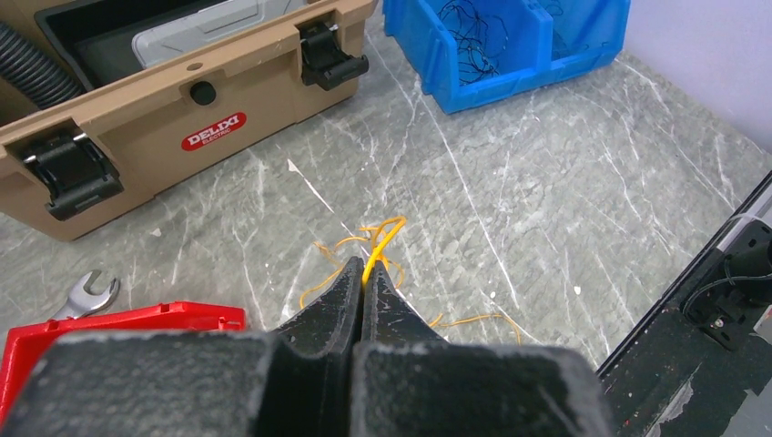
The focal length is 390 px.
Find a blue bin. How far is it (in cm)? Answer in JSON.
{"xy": [489, 49], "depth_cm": 62.9}
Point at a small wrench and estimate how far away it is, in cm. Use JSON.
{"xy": [84, 302], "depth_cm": 40.6}
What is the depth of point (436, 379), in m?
0.032
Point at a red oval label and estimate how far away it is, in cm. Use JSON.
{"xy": [231, 123], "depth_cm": 45.2}
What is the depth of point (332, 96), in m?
0.536
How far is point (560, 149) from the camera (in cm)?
56.7
